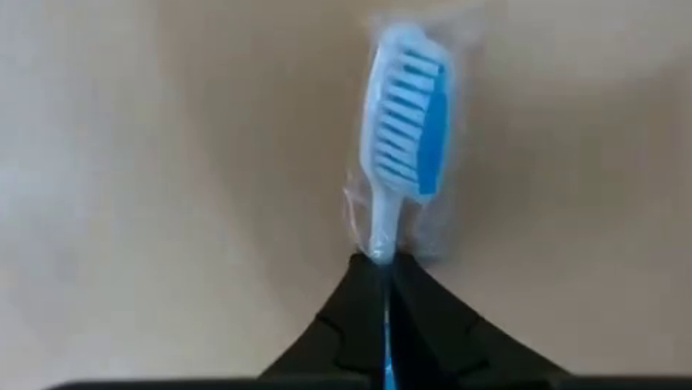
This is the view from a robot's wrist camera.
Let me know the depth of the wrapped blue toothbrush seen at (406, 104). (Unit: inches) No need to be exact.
3 inches.
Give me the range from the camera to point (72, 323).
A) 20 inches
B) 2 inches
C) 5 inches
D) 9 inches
C) 5 inches
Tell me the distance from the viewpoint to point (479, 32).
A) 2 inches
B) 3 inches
B) 3 inches
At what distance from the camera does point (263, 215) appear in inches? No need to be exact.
4 inches.
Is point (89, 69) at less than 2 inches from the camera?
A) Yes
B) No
B) No
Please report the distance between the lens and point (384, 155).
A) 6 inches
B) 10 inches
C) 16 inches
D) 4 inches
D) 4 inches
